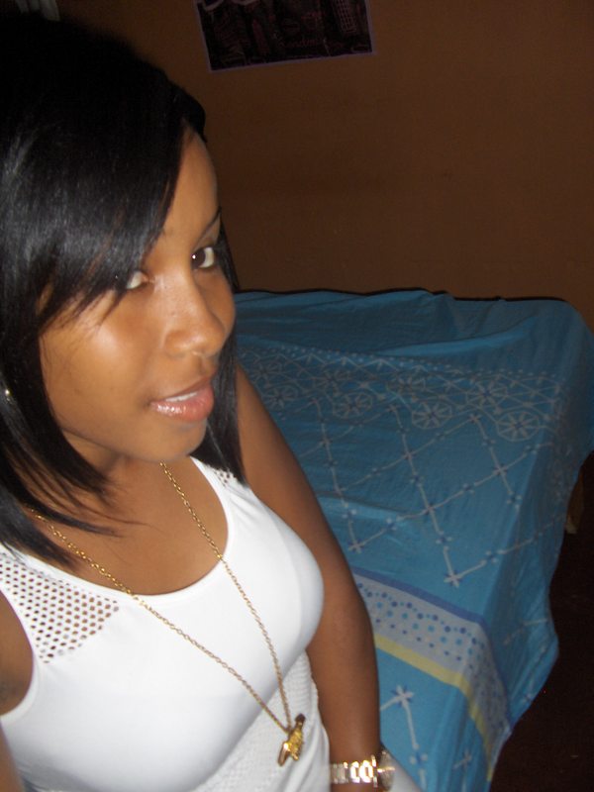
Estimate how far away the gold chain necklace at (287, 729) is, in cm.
61.5
